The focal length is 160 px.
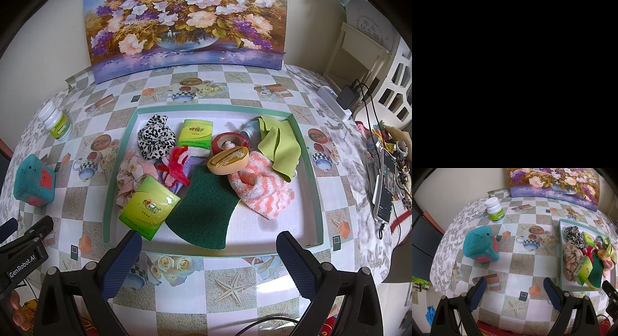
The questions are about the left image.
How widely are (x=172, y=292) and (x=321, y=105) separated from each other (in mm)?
509

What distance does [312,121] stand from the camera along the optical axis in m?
0.295

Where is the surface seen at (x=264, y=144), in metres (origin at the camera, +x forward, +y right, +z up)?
(0.198, 0.076, 0.031)

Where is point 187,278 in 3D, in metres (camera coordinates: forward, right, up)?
(0.167, -0.023, -0.136)

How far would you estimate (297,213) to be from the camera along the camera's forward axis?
20.1 centimetres

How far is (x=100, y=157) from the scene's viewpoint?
0.254 metres

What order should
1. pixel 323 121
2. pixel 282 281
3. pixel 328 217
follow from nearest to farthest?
pixel 282 281
pixel 328 217
pixel 323 121

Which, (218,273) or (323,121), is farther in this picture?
(323,121)

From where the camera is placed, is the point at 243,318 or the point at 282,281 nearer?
the point at 243,318

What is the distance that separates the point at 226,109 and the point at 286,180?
0.165 metres

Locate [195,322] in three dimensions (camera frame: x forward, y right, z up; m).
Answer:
(0.133, -0.014, -0.191)

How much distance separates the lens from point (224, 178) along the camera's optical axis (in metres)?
0.196

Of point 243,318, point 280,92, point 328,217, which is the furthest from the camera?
point 280,92

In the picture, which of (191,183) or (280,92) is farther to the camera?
(280,92)

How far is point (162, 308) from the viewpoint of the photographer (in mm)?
143

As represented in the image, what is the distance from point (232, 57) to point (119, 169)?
16.10 inches

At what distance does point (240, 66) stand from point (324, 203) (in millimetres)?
398

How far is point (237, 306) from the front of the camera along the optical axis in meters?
0.146

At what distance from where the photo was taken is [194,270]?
0.172 meters

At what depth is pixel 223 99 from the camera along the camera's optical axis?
1.032 ft

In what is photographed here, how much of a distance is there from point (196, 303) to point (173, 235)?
0.313 ft

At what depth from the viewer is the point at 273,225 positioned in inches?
7.67

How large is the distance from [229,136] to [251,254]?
0.170 metres
